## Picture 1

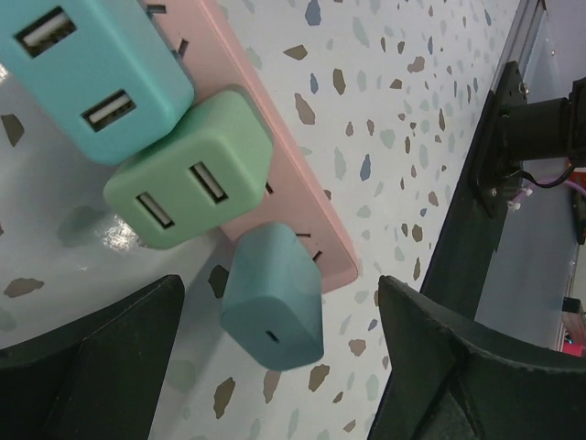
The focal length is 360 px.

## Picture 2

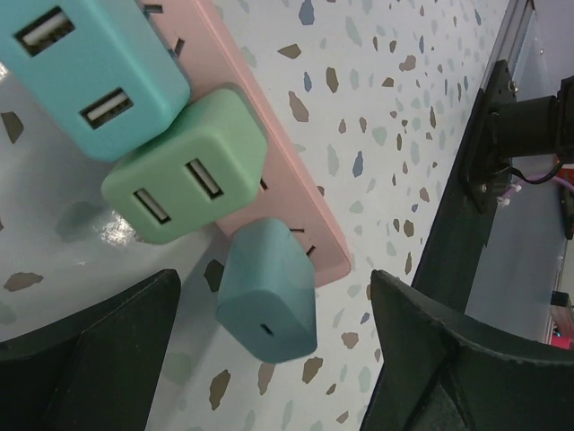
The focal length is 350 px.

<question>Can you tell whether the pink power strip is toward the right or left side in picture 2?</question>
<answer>left</answer>
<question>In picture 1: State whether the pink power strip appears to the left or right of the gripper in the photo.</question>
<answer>left</answer>
